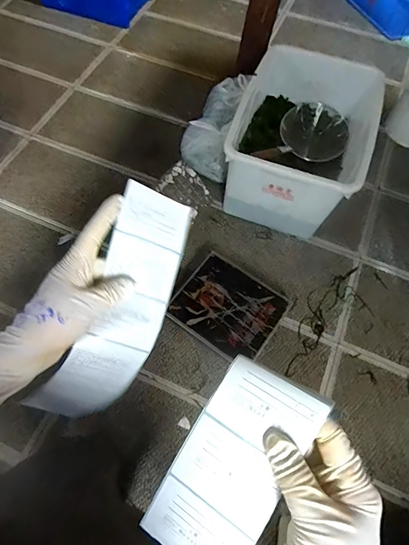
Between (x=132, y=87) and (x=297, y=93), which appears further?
(x=132, y=87)

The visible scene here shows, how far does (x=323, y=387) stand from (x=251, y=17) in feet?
4.930

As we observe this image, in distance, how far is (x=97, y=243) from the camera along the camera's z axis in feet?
1.075

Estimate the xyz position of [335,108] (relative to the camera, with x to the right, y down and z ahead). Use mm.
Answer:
(562, -715, 1691)

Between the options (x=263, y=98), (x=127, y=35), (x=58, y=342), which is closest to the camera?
(x=58, y=342)

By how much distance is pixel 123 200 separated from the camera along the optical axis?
0.337 metres

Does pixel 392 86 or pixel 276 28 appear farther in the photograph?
pixel 276 28

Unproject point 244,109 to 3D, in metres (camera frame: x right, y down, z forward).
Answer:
(0.138, -0.596, 1.384)

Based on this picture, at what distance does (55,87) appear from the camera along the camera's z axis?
181.7cm

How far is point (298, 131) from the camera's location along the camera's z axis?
1.684 meters

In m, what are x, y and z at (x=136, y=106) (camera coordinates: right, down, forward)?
(-0.355, -0.836, 1.843)

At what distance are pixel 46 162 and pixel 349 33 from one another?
182.8 cm

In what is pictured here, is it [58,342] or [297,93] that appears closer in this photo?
[58,342]

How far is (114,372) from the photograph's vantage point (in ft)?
1.154

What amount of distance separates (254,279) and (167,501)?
110.9cm

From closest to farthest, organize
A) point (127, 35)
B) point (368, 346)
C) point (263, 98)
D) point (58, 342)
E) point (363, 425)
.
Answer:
1. point (58, 342)
2. point (363, 425)
3. point (368, 346)
4. point (263, 98)
5. point (127, 35)

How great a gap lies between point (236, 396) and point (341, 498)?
0.087 metres

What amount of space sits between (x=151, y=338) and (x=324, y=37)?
2.564m

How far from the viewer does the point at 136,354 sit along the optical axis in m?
0.345

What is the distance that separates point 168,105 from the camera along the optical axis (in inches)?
75.93

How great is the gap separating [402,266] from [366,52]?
1261 mm

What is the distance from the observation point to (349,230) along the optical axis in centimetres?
169.3

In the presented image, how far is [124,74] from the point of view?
188.2cm
